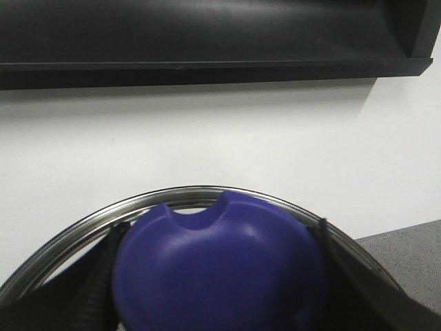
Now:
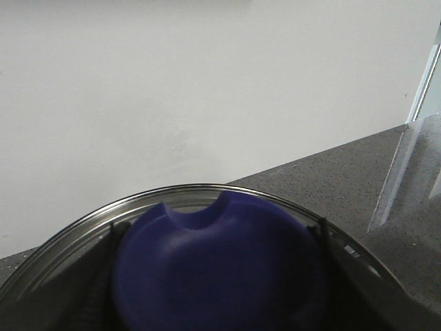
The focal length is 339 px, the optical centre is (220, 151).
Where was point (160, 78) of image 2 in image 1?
[287, 164]
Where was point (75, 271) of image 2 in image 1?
on the gripper
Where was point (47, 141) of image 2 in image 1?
hidden
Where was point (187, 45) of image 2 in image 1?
[309, 142]
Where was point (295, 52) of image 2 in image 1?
[391, 145]
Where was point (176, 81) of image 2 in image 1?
[297, 166]
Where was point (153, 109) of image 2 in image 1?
[279, 186]
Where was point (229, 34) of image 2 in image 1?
[340, 133]
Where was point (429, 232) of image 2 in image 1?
out of view
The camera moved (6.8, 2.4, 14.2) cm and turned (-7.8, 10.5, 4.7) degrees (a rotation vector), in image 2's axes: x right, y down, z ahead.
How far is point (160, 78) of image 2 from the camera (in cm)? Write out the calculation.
In image 1: (287, 164)
Lens distortion: small
Without the rotation = (287, 164) rotated by (7.8, -10.5, -4.7) degrees = (223, 115)
Shift in x = 223 - 160 = 63 px
Pixels from centre = 223 - 220 = 3 px
Depth = (focal length × move right - pixels from centre × move ahead) / shift = (339 × 6.8 - 3 × 14.2) / 63 = (2305.2 - 42.6) / 63 = 2262.6 / 63 = 35.9 cm
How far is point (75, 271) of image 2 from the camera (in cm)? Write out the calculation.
In image 1: it moves with the camera, so can't triangulate
Estimated depth ≈ 7.8 cm
